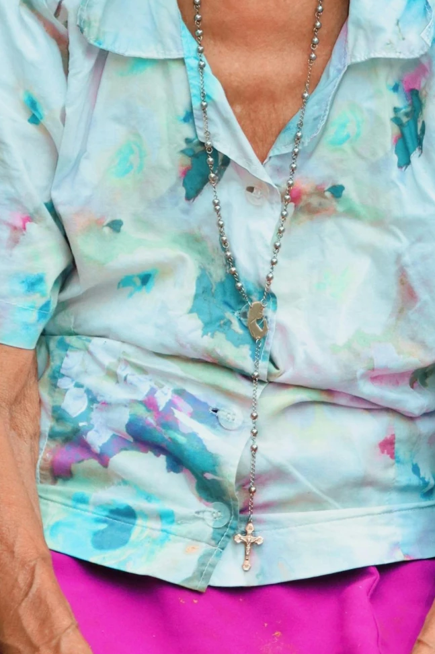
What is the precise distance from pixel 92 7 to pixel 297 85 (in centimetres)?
28

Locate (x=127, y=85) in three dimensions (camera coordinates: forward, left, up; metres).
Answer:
(1.86, 0.12, 0.31)

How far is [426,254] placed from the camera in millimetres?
1834

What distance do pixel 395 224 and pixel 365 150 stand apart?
10 centimetres

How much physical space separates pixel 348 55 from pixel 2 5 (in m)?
0.45

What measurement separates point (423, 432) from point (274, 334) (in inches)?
9.4

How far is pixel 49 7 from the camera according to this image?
6.06ft

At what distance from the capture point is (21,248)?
187cm

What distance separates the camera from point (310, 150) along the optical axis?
72.5 inches

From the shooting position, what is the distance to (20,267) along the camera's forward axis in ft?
6.13

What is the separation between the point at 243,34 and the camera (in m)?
1.89

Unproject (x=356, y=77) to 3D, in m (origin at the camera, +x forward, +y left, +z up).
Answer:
(1.82, -0.17, 0.31)

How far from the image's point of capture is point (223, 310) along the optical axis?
1.89 meters

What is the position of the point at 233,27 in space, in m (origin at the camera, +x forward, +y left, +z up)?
(1.89, -0.02, 0.39)

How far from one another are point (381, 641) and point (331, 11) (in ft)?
2.60

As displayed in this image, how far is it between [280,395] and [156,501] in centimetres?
21

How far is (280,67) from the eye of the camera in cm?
188

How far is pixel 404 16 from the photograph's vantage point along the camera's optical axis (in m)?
1.78
